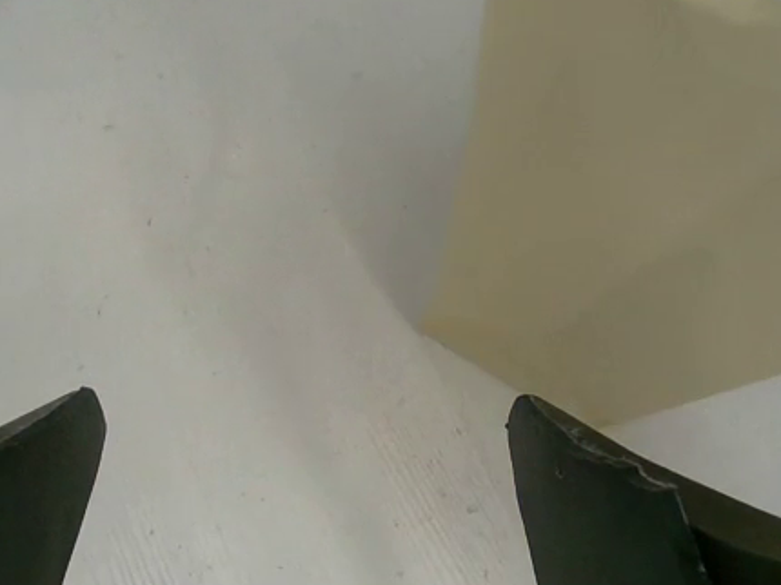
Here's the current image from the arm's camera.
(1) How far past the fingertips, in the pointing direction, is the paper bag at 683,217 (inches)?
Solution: Estimated 2.6 inches.
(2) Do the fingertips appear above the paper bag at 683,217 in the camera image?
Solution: No.
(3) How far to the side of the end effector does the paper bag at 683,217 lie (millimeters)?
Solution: 102 millimeters right, roughly.
